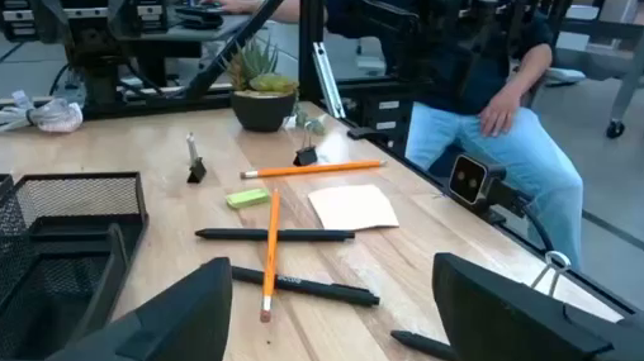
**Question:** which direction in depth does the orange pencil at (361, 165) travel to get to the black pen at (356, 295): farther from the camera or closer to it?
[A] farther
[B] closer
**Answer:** B

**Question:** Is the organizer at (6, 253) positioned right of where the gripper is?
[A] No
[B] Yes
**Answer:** A

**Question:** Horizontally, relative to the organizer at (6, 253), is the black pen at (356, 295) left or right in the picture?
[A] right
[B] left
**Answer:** A

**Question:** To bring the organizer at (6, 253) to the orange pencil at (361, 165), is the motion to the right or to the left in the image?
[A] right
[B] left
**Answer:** A

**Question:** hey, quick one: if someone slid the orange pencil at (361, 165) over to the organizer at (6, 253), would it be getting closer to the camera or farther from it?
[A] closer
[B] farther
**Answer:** A

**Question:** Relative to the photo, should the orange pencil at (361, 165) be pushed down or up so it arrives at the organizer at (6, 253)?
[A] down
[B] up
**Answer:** A

